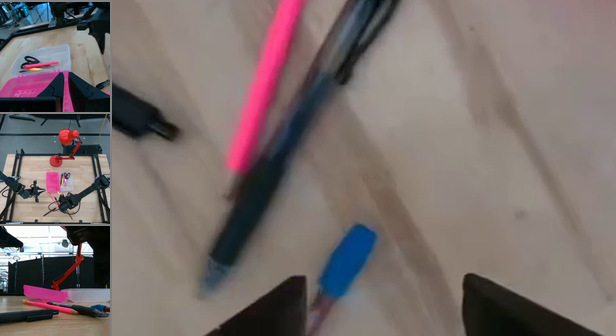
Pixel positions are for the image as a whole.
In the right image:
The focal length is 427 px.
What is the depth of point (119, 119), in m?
0.135
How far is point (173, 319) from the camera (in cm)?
14.7
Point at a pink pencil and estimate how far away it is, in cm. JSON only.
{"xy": [265, 80], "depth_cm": 13.1}
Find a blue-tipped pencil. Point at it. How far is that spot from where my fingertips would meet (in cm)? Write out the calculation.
Where the fingertips would meet: pixel (385, 291), depth ≈ 10.9 cm
Blue-tipped pencil: pixel (348, 259), depth ≈ 13.6 cm
Forward = object depth − fingertip depth = 13.6 − 10.9 = 2.7 cm
Right of the fingertips ≈ -0.9 cm
Down from the fingertips ≈ -0.6 cm
Distance = √(forward² + right² + down²) = √(2.7² + (-0.9)² + (-0.6)²) = 2.9 cm
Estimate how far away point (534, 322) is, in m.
0.078
